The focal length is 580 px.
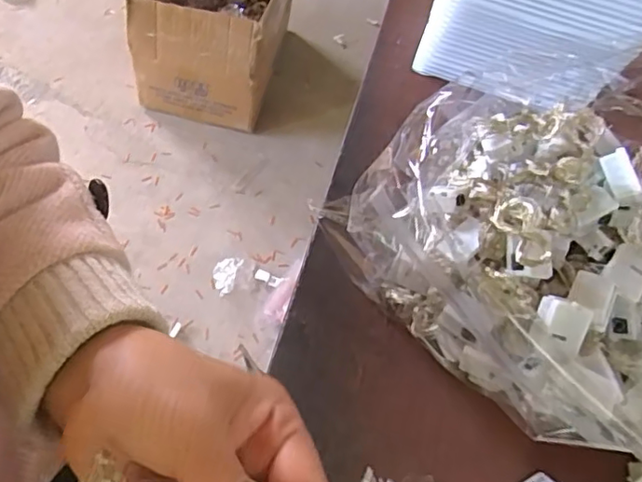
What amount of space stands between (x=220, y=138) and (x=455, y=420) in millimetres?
1006

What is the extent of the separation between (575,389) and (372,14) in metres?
1.416

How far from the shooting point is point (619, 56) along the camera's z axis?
39.7 centimetres

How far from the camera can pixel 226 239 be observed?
117.9cm

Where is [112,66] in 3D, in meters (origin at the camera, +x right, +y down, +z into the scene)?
(-0.511, -0.427, 1.314)

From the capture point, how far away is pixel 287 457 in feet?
0.775

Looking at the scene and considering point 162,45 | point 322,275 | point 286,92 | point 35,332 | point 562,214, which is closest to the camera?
point 35,332

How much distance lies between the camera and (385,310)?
1.200ft

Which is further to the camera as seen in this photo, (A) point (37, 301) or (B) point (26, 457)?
(B) point (26, 457)

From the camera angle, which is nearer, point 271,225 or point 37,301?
point 37,301

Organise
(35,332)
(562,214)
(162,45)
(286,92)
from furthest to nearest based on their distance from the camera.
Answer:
(286,92)
(162,45)
(562,214)
(35,332)

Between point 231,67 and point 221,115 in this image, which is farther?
point 221,115

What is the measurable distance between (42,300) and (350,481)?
0.183 metres

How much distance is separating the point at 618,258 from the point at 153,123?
1.121 metres

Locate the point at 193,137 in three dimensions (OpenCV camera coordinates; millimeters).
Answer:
(-289, -235, 1242)

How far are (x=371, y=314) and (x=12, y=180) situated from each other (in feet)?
0.721

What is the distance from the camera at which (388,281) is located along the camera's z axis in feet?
1.203

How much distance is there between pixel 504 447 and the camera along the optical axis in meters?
0.346

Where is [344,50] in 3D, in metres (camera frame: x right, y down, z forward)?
(0.057, -0.506, 1.473)

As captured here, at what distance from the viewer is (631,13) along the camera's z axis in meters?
0.370

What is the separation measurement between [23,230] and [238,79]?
0.912 metres

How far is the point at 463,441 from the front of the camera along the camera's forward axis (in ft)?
1.129

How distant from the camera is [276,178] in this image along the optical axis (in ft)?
4.090
